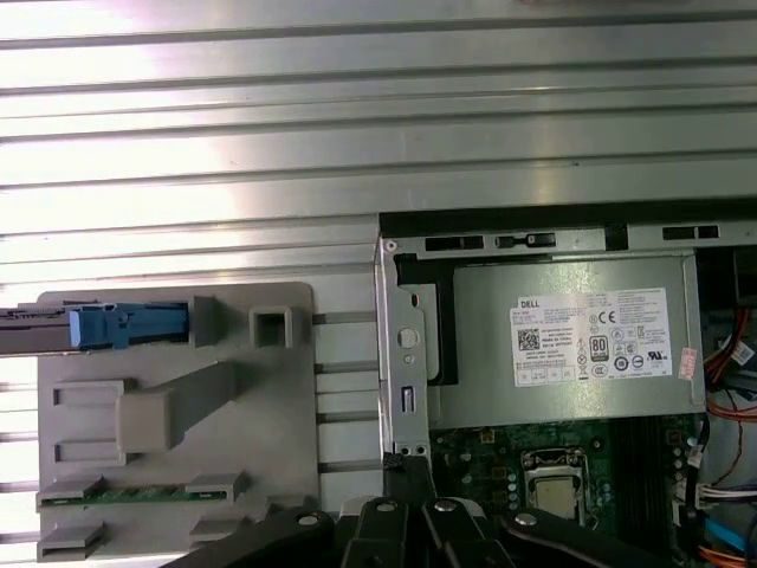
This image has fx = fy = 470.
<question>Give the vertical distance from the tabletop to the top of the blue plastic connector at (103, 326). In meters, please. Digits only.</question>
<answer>0.163</answer>
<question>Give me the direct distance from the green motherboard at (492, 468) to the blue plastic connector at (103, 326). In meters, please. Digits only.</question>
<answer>0.282</answer>
